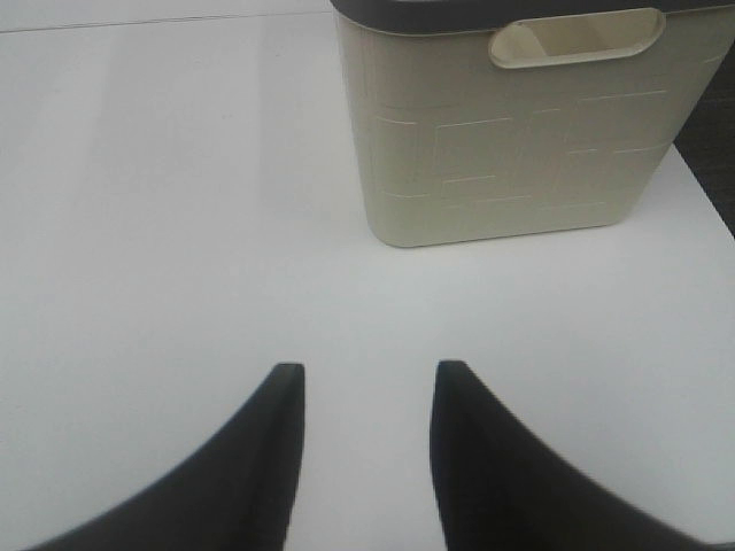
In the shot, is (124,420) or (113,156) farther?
(113,156)

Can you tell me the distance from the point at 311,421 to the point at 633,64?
0.28m

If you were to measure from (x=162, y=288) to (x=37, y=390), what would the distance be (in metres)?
0.10

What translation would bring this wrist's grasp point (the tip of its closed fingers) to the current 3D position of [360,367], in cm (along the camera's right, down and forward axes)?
(-0.5, 4.4, 26.5)

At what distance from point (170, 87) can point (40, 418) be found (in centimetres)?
34.5

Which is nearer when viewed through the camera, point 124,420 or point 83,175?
point 124,420

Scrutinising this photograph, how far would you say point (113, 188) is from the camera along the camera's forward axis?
490mm

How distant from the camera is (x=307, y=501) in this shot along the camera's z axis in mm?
333

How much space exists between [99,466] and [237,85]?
380 millimetres

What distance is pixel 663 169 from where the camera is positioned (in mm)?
497

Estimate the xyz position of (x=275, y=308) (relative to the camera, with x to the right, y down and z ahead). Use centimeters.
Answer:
(-6.7, 3.8, 41.6)

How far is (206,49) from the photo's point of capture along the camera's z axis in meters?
0.62

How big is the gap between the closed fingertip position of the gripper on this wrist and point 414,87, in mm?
230

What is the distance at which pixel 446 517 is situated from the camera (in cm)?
10.7

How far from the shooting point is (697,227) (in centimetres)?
45.5

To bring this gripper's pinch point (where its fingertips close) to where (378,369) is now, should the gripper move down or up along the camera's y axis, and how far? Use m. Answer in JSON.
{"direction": "down", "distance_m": 0.045}

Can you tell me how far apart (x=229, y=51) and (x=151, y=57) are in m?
0.08

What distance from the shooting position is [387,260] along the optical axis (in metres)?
0.44

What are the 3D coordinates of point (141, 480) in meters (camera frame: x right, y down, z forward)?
(-0.133, 0.132, 0.341)

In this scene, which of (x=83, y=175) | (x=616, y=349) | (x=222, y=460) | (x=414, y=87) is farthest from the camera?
(x=83, y=175)

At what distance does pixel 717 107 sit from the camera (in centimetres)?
168.8

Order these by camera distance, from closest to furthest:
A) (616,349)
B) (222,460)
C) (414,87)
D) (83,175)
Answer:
1. (222,460)
2. (414,87)
3. (616,349)
4. (83,175)

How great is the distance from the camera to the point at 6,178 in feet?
1.64

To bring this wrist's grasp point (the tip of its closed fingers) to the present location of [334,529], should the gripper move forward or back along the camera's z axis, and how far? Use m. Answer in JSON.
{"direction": "forward", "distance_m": 0.204}

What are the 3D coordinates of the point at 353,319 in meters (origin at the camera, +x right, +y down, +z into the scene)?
(-0.010, 0.046, 0.409)

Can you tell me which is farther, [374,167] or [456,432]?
[374,167]

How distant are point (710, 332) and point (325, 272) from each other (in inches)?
10.68
